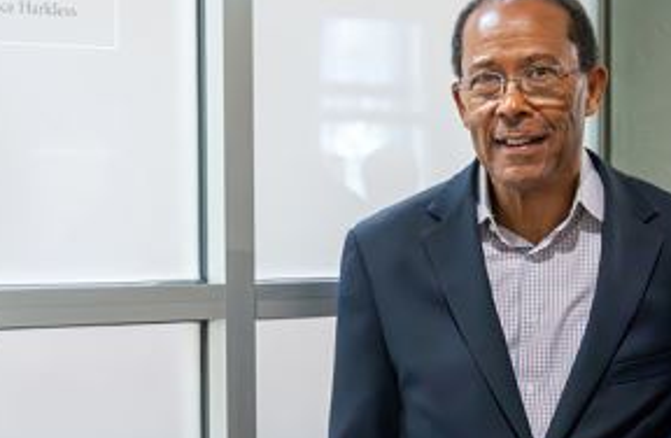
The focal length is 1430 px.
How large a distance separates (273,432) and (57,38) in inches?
30.1

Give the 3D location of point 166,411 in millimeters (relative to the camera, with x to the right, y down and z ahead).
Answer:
(-287, 328, 2462)

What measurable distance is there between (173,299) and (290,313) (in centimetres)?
22

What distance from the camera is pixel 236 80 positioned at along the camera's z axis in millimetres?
2396

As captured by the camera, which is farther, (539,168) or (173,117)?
(173,117)

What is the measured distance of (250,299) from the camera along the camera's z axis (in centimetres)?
243

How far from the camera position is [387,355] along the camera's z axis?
2.07 m

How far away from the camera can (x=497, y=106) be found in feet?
6.58

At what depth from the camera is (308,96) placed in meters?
2.56

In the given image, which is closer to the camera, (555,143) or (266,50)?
(555,143)

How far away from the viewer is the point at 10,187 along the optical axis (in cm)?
234

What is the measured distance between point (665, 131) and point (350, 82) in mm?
627

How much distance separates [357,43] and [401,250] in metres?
0.64

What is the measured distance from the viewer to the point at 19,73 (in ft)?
7.70

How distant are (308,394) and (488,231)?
624 millimetres

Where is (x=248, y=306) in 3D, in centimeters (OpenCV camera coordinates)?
(-15, 15, 242)

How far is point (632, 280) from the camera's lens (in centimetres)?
201

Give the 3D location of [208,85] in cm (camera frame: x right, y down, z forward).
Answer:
(-21, -22, 244)

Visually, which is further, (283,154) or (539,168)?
(283,154)

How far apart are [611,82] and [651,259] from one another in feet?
2.44

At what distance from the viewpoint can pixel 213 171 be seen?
243cm
